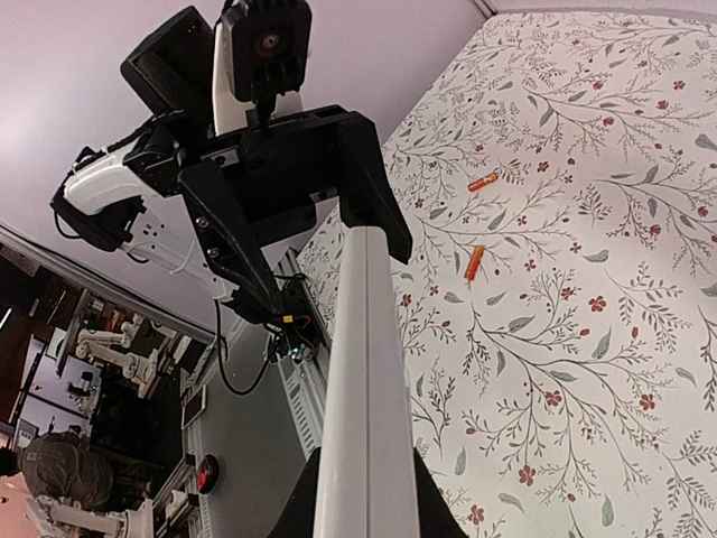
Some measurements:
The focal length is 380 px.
what's the real distance the point at (81,17) to the point at (195,383)
In cm, please. 92.2
What's the depth of the point at (145,161) in this frame (cm)? 27.8
how far away is the point at (253,266) from the point at (145,161)
In cm, please. 20.4
Using depth, how far is the point at (668,213) from the point at (562,265) (cm)? 12.4
How far into the scene is the point at (81,17), counting from the camera (cm)? 47.0
which of the point at (562,265) and the point at (195,383) does the camera see from farther away point at (195,383)
